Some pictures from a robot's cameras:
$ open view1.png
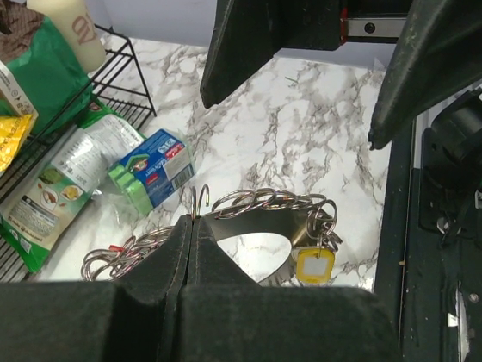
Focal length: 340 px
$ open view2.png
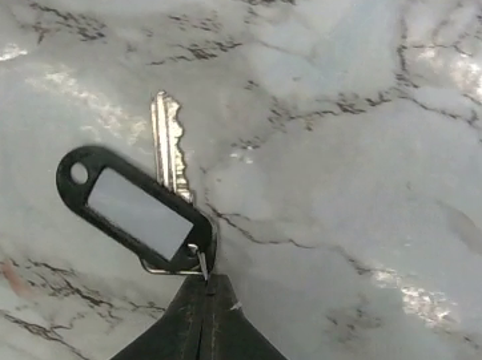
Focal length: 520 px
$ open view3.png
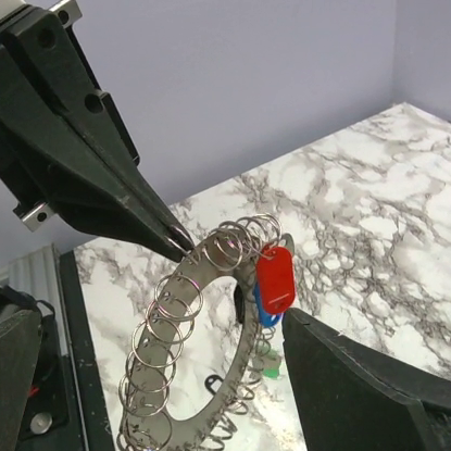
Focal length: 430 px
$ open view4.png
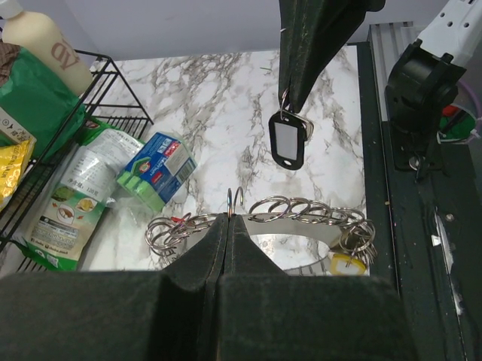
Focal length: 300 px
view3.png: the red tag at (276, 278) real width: 2 cm.
